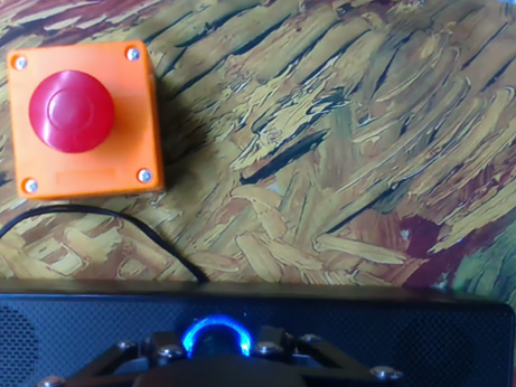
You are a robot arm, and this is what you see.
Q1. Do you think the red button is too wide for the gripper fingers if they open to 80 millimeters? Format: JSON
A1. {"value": false}

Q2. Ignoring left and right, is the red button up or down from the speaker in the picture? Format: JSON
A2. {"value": "up"}

